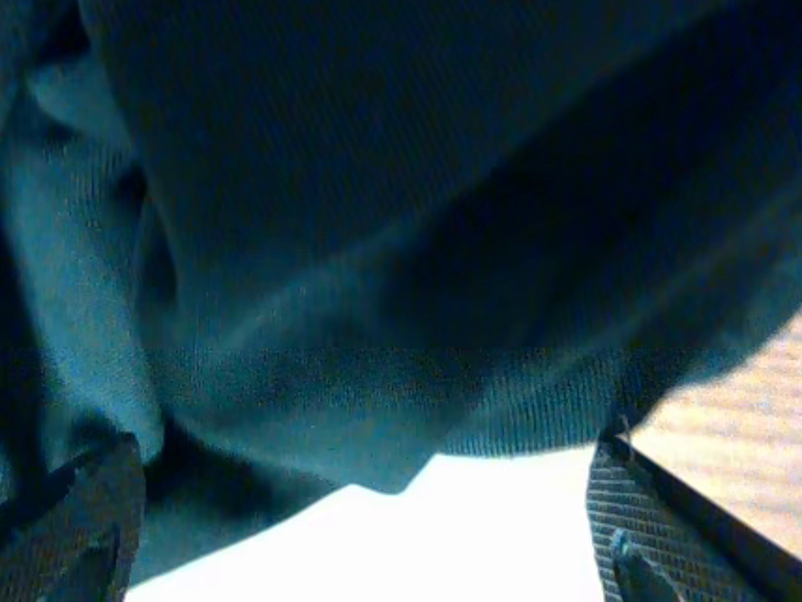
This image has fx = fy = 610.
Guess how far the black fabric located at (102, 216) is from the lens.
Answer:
9.3 cm
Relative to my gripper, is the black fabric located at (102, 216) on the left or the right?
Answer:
Left
